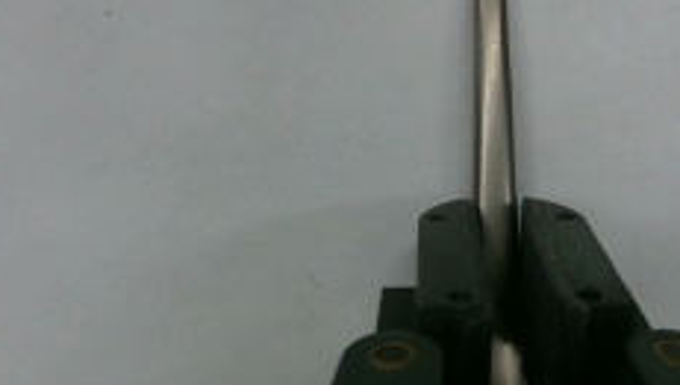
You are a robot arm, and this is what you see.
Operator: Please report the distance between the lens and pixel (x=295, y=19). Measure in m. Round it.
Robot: 0.11
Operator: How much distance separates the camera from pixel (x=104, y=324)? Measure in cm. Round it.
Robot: 12
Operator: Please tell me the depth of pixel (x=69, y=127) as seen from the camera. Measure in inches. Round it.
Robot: 5
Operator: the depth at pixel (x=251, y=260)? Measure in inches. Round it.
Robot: 4
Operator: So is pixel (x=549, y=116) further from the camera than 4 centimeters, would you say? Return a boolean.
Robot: true
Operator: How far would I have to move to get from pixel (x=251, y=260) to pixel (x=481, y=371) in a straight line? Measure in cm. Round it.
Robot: 5
